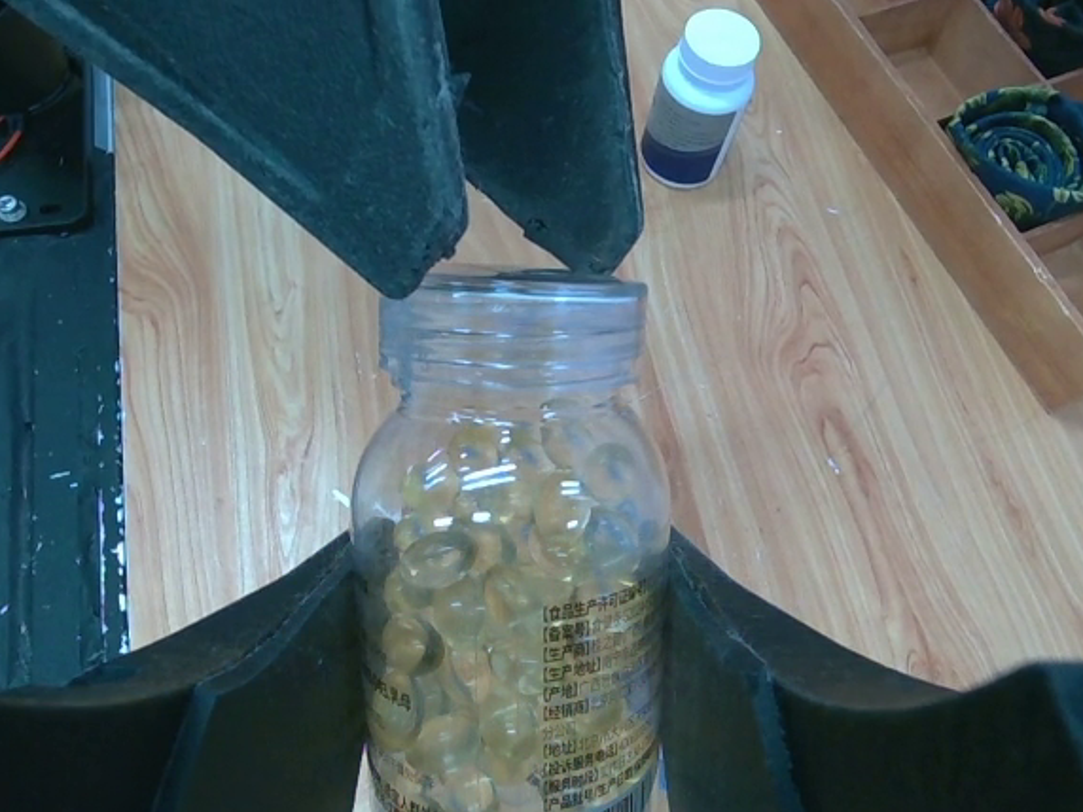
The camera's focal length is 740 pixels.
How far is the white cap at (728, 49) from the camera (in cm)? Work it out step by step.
Real size ≈ 3.8 cm
Opposite edges: (684, 35), (756, 58)
Apparent size = sqrt((756 - 684)^2 + (58 - 35)^2) = 76 px
Depth = focal length * real size / apparent size = 740 * 3.8 / 76 = 37.0 cm
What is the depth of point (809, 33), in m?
0.466
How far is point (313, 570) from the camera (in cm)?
11.3
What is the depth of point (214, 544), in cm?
34.4
